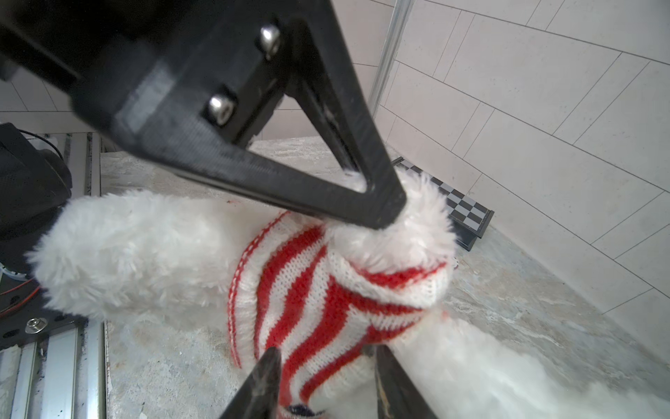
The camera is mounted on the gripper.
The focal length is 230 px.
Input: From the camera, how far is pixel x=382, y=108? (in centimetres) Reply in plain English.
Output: That's 78.4 cm.
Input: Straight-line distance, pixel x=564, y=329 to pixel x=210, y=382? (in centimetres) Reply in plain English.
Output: About 54.4 cm.
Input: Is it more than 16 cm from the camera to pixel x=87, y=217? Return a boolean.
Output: false
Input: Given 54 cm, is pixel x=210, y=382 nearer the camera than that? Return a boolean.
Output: true
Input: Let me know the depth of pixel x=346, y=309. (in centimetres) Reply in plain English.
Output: Roughly 8.9 cm from the viewpoint.
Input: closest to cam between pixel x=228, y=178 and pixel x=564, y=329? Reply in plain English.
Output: That's pixel x=228, y=178.
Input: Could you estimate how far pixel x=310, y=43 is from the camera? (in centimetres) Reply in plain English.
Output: I'd estimate 6.7 cm.
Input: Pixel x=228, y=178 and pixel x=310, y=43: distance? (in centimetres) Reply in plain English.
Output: Just about 4.3 cm.
